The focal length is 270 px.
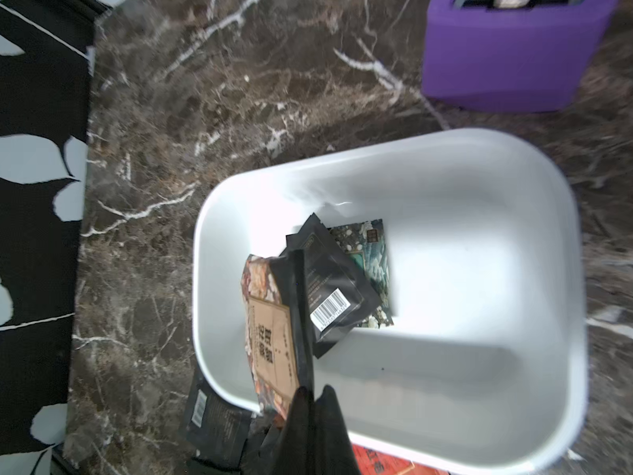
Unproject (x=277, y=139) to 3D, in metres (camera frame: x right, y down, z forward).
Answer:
(-0.040, -0.093, 0.274)

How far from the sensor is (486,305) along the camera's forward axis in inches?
7.12

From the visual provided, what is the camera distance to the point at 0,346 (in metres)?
0.39

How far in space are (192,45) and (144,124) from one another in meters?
0.12

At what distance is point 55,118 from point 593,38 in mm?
653

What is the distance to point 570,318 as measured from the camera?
11.8cm

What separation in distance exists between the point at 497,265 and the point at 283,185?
0.515ft

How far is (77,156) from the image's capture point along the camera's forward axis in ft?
1.53

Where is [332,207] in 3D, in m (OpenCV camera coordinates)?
(0.013, -0.023, 0.228)

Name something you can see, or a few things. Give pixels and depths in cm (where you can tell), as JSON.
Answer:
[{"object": "storage box", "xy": [550, 185], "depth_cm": 12.4}, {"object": "tan tea bag", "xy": [270, 329]}]

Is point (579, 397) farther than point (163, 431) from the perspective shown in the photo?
No

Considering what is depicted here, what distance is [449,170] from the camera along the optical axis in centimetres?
15.9

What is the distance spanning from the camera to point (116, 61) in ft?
1.39

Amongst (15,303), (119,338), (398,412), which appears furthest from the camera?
(15,303)

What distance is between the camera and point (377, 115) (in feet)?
0.75

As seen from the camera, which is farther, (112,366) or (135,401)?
(112,366)

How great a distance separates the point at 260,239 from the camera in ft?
0.82

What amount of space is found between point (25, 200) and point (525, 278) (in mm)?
644
